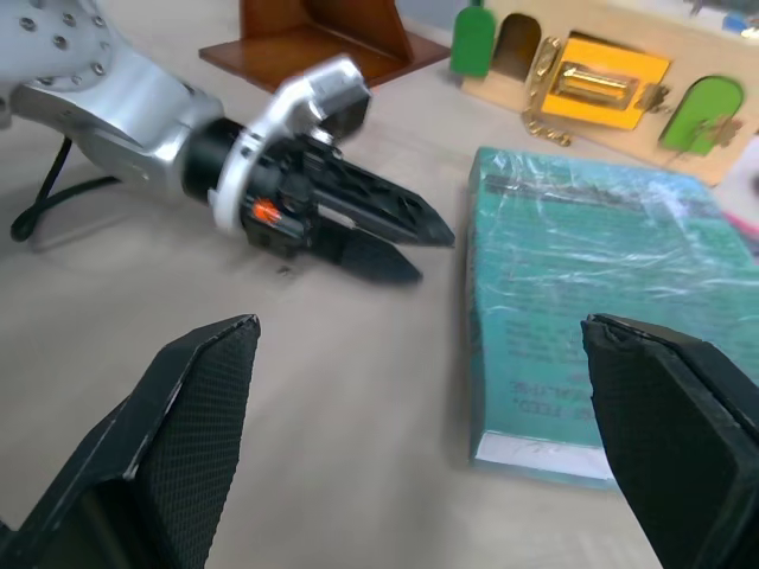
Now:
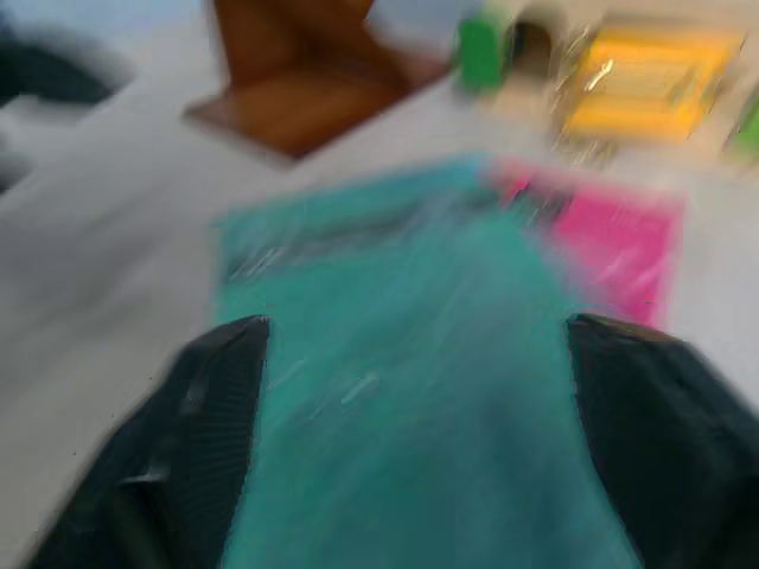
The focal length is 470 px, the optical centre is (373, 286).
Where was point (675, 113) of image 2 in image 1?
[625, 109]
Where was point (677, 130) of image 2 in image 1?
[625, 124]
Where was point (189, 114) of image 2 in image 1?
[209, 53]
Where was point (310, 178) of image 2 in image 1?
hidden
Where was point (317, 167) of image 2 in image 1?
hidden
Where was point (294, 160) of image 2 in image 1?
hidden
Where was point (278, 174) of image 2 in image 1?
hidden
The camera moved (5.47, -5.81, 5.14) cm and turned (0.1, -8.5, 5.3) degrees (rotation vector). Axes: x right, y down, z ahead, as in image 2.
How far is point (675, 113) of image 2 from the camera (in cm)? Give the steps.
In image 1: (625, 109)
Lens distortion: small
Corrected for the turn = (625, 109) rotated by (-0.1, 8.5, -5.3) degrees = (703, 65)
Shift in y = 65 - 113 = -48 px
Pixels from centre = 65 - 286 = -221 px
Depth = (focal length × move down - pixels from centre × move ahead) / shift = (470 × (-5.81) - (-221) × 5.14) / (-48) = (-2730.7 - (-1135.94)) / (-48) = -1594.76 / (-48) = 33.2 cm
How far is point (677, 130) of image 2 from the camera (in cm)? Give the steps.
In image 1: (625, 124)
Lens distortion: small
Corrected for the turn = (625, 124) rotated by (-0.1, 8.5, -5.3) degrees = (705, 81)
Shift in y = 81 - 130 = -49 px
Pixels from centre = 81 - 286 = -205 px
Depth = (focal length × move down - pixels from centre × move ahead) / shift = (470 × (-5.81) - (-205) × 5.14) / (-49) = (-2730.7 - (-1053.7)) / (-49) = -1677 / (-49) = 34.2 cm
